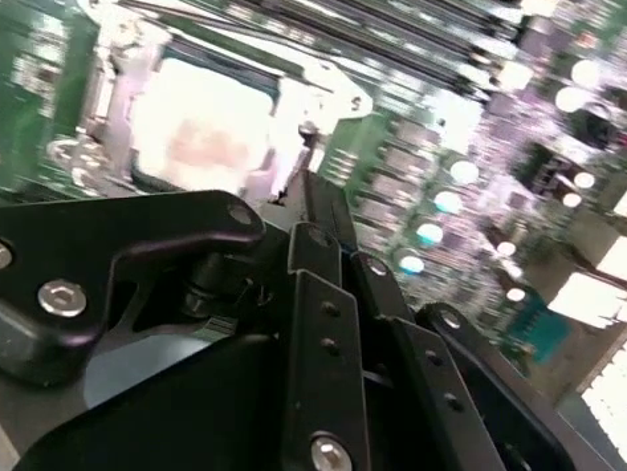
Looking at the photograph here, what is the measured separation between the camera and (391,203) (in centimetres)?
20.3

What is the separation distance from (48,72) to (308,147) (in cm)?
9.6

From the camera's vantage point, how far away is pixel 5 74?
6.98 inches

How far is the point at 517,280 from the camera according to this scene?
22.0 centimetres

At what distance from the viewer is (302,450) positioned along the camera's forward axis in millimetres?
63

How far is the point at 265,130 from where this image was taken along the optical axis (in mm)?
184

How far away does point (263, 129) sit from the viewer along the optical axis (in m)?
0.184

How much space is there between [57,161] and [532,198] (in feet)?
0.597

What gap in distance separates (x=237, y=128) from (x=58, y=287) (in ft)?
0.393

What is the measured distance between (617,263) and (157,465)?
17.9cm

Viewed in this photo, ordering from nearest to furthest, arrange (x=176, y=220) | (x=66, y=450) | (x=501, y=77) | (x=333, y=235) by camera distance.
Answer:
(x=66, y=450) < (x=176, y=220) < (x=333, y=235) < (x=501, y=77)

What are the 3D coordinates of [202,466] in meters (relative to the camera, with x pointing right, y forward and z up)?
(-0.014, 0.064, -0.029)

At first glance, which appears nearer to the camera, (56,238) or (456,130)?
(56,238)

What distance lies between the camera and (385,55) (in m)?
0.180

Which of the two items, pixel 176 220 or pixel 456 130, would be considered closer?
pixel 176 220

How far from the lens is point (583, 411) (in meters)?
0.200

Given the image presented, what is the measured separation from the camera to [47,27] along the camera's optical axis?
0.171m

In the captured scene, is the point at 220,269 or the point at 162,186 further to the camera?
the point at 162,186

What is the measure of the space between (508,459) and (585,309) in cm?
11.2

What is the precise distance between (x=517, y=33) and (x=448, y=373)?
121 millimetres

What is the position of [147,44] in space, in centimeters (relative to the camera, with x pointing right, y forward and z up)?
(-5.5, 17.0, 6.3)

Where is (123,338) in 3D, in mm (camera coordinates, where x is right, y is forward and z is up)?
(-36, 97, -20)

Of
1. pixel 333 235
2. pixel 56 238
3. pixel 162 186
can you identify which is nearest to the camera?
pixel 56 238
